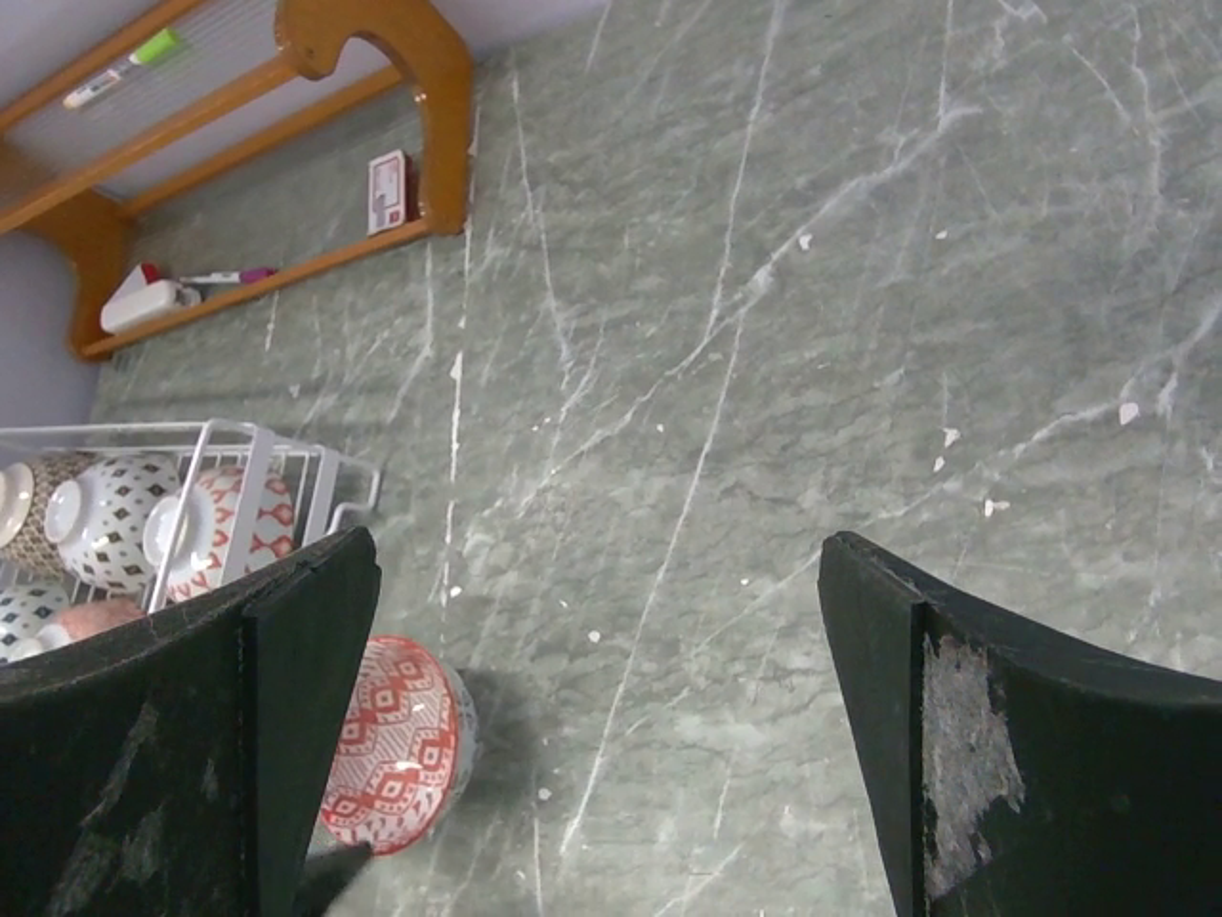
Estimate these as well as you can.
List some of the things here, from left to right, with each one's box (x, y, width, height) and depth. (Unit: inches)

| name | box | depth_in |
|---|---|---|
| white wire dish rack | [0, 418, 382, 195] | 20.4 |
| patterned bowl | [0, 453, 94, 126] | 24.3 |
| patterned bowl | [0, 583, 69, 80] | 23.8 |
| wooden shelf | [0, 0, 474, 359] | 22.7 |
| patterned bowl | [44, 453, 135, 141] | 22.1 |
| green marker | [63, 29, 116, 82] | 22.3 |
| red white plastic object | [107, 262, 55, 42] | 30.0 |
| patterned bowl | [143, 466, 151, 136] | 19.4 |
| patterned bowl | [321, 636, 156, 218] | 16.0 |
| small red white box | [369, 151, 40, 84] | 23.9 |

